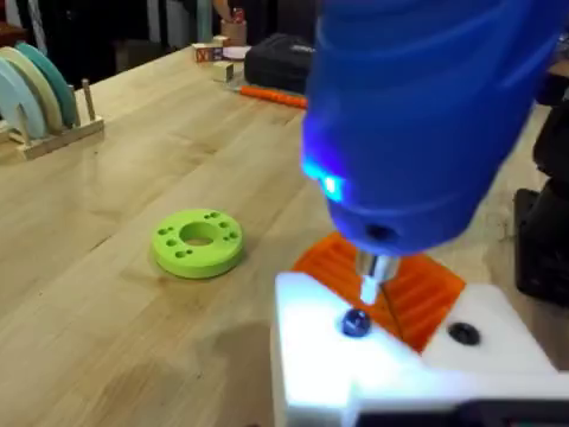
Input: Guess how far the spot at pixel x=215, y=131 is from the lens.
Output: Approx. 25.6 inches.
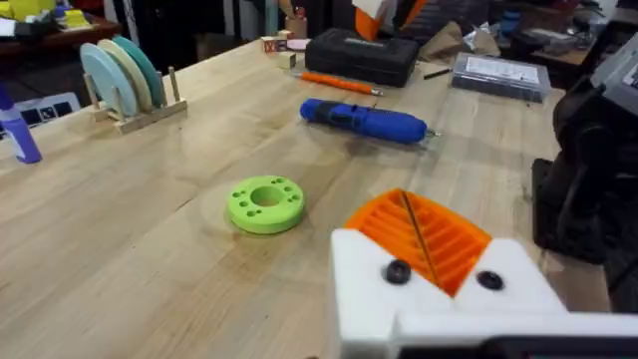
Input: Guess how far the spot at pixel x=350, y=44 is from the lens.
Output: Approx. 32.1 inches.
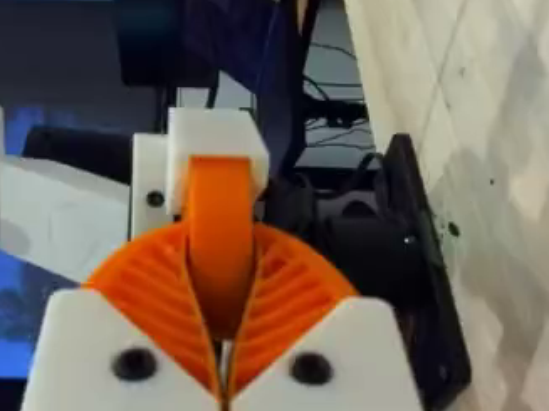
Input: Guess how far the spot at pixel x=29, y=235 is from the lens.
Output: Approx. 12.5 inches.
